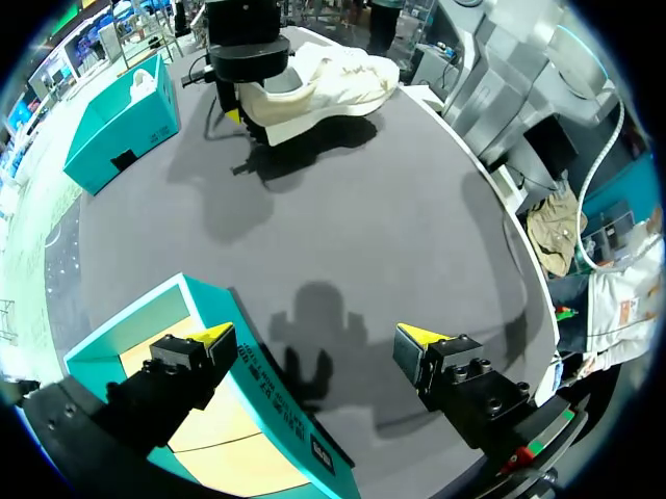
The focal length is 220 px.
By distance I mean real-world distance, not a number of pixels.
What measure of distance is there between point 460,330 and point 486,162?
784 mm

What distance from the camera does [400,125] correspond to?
0.441 m

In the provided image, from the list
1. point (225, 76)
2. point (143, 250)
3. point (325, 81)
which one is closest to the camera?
point (225, 76)

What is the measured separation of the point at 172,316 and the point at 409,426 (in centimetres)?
40.6

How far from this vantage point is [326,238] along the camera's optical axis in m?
0.340

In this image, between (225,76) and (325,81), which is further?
(325,81)

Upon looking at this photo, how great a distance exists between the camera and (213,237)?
32.1 centimetres

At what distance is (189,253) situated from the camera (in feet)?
1.015

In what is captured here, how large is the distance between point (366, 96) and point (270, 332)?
38.5cm

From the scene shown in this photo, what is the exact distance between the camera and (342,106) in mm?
286

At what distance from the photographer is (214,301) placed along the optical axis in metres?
0.219

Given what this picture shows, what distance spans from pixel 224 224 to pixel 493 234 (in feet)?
1.772

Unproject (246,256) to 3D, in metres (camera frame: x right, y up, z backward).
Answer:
(-0.121, -0.011, -0.319)

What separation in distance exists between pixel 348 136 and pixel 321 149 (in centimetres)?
6.9

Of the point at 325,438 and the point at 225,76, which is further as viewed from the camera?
the point at 325,438

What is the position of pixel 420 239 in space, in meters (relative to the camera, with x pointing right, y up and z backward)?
(0.164, 0.016, -0.357)

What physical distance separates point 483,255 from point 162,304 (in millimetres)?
528

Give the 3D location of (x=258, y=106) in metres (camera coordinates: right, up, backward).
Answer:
(-0.089, 0.188, -0.237)

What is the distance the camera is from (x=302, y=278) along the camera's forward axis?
31.9 cm

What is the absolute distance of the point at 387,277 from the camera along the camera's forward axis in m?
0.332

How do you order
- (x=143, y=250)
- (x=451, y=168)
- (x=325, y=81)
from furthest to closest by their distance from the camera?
1. (x=451, y=168)
2. (x=143, y=250)
3. (x=325, y=81)

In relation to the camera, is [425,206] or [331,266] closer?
[331,266]

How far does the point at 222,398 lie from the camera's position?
0.811ft
